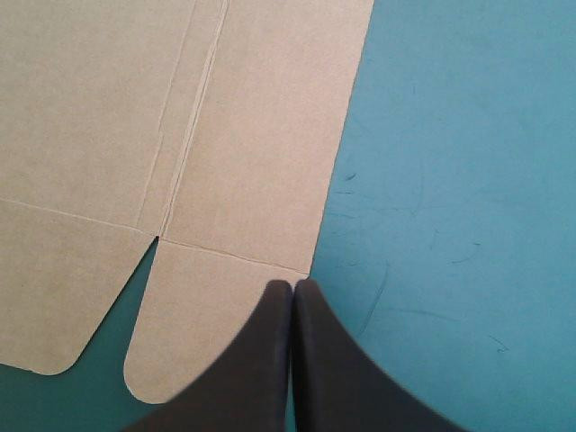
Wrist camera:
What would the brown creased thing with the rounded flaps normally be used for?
It is cardboard of the kind normally folded into a box for packing or storing things.
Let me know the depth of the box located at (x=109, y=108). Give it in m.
0.296 m
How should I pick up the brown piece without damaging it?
Lift it gently by an outer edge and support it so it doesn't bend or tear along the creases.
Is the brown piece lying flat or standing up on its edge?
Lying flat
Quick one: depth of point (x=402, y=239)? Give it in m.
0.279 m
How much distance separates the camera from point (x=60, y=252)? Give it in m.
0.281 m
